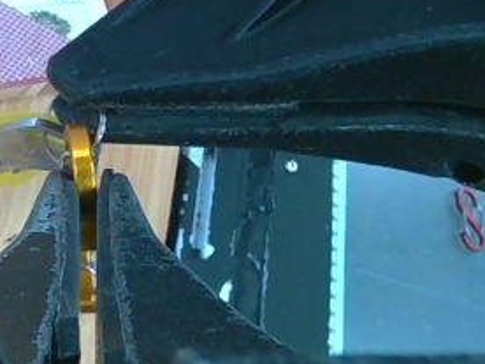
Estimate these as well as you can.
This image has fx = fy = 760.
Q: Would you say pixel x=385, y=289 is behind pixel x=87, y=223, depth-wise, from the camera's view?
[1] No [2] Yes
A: 2
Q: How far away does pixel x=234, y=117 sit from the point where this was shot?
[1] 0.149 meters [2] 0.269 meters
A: 1
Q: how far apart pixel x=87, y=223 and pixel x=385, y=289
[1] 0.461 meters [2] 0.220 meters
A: 1
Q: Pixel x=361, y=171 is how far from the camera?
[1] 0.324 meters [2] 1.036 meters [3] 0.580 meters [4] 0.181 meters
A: 3
